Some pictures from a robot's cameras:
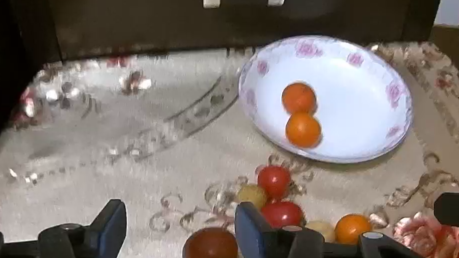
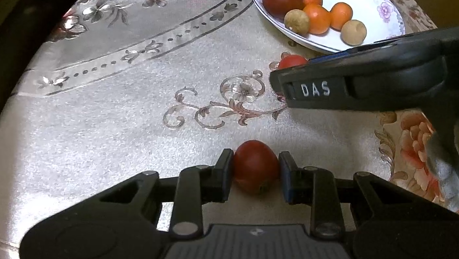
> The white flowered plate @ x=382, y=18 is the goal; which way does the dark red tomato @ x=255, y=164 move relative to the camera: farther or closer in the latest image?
farther
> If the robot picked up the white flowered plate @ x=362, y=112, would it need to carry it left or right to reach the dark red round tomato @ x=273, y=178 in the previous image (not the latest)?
left
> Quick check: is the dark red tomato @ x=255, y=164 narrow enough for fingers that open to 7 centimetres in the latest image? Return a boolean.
true
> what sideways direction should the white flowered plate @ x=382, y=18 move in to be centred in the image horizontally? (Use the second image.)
left
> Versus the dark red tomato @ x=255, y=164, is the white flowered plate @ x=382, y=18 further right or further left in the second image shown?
right
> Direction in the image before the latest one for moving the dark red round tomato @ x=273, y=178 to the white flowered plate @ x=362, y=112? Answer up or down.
up
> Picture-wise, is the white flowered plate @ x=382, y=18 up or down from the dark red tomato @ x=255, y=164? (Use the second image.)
up
